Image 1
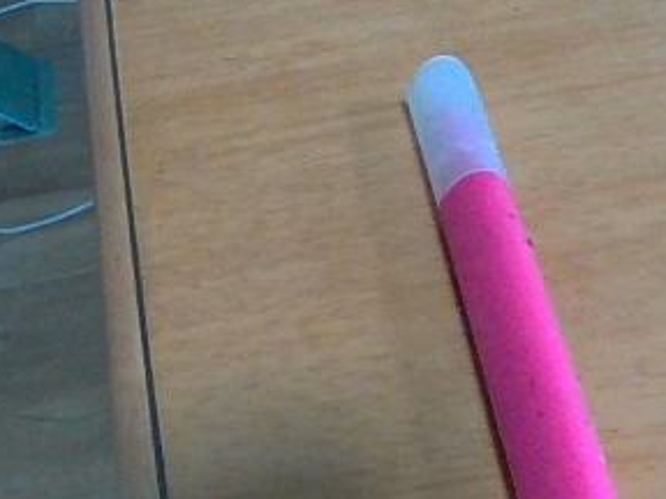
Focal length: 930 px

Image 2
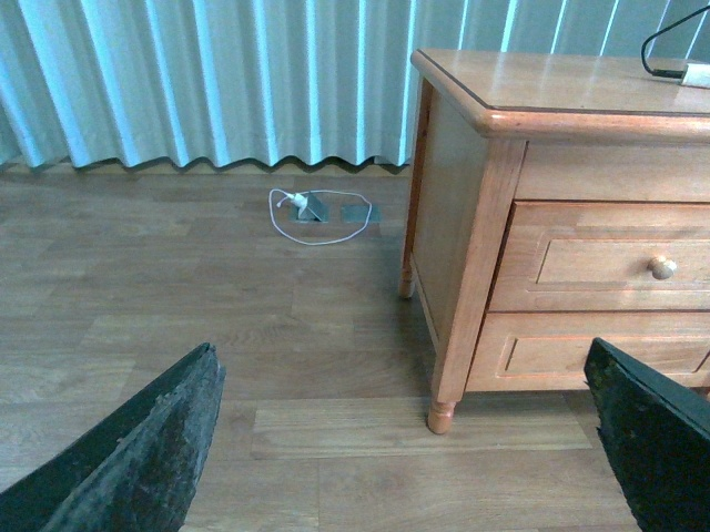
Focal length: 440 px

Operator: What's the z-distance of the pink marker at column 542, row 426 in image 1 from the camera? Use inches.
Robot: 5.8 inches
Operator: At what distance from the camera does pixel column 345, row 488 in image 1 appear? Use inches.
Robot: 6.0 inches
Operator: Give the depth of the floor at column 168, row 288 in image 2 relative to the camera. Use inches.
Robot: 38.8 inches
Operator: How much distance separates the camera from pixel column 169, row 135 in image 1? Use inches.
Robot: 8.3 inches
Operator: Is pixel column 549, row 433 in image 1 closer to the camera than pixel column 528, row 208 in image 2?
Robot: Yes
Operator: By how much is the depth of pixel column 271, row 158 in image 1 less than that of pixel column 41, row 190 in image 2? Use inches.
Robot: 45.5 inches
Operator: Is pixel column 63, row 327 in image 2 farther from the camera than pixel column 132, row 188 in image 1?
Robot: Yes
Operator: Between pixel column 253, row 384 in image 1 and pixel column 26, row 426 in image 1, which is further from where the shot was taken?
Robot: Pixel column 26, row 426 in image 1
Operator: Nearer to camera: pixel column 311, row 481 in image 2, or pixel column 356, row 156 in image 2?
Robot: Pixel column 311, row 481 in image 2
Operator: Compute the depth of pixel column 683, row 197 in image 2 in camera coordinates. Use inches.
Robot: 18.3 inches
